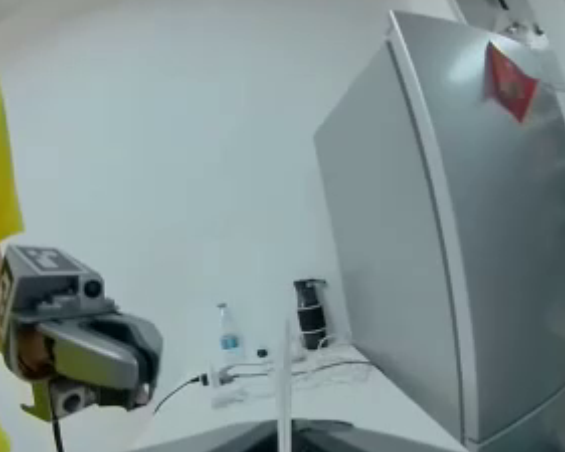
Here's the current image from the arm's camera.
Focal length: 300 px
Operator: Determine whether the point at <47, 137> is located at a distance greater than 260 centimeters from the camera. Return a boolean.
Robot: False
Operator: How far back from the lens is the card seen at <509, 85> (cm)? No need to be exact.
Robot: It's about 53 centimeters away.
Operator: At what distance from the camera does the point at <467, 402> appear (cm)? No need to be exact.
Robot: Looks like 45 centimeters.
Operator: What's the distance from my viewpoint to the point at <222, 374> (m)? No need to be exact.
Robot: It's about 0.77 meters away.
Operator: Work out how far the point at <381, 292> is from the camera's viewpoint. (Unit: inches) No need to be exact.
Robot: Depth: 30 inches.
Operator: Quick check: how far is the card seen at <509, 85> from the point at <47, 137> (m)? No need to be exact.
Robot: About 1.57 meters, straight-line.
